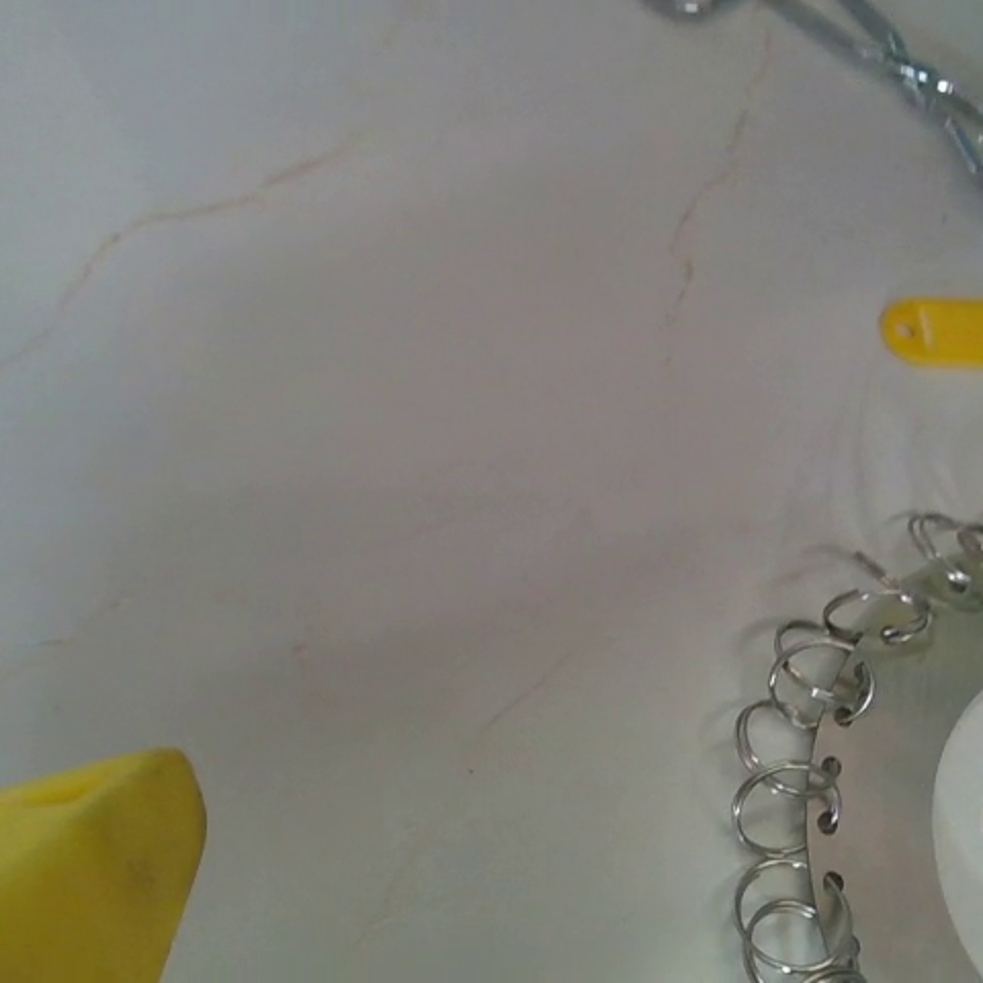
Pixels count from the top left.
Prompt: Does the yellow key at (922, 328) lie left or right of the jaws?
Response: Right.

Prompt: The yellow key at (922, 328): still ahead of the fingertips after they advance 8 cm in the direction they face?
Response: Yes.

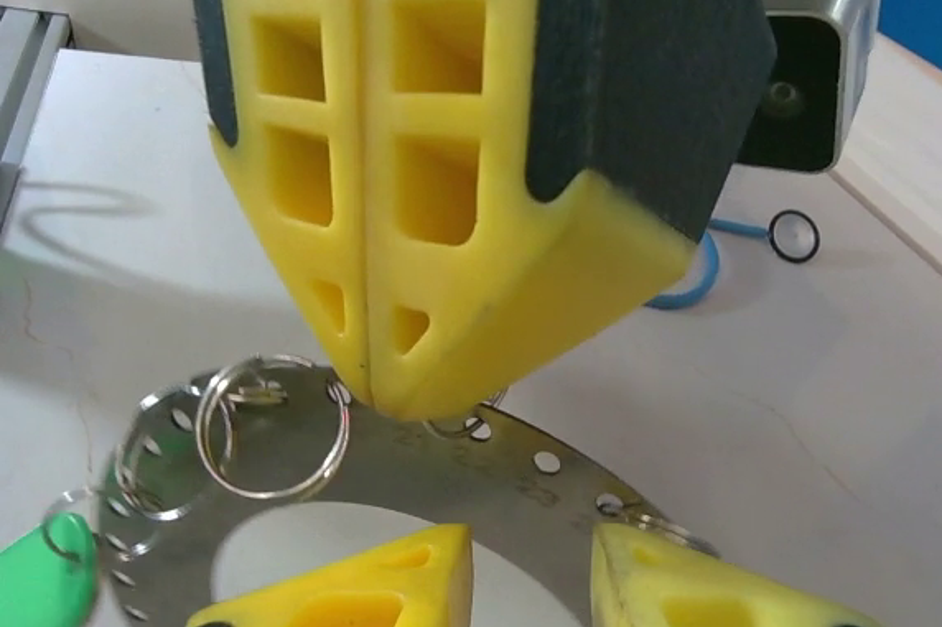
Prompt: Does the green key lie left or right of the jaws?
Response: Left.

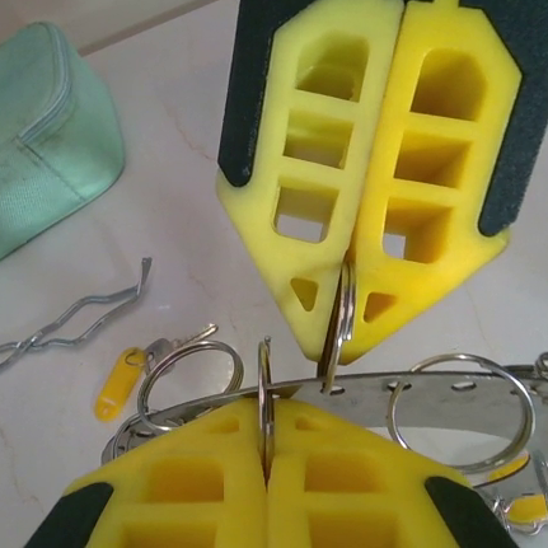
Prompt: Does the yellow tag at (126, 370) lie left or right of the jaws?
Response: Left.

